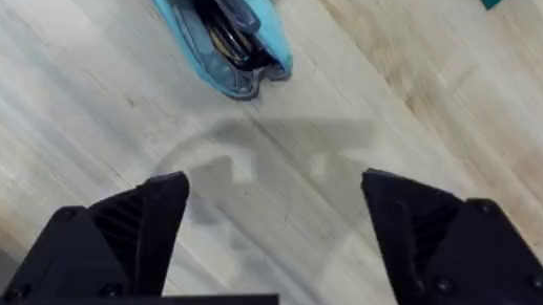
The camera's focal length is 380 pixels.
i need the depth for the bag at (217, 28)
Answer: roughly 35.1cm
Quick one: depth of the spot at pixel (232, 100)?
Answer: roughly 39.9cm
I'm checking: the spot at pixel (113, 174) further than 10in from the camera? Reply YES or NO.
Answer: YES
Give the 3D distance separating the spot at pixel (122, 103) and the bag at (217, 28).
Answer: roughly 12.5cm
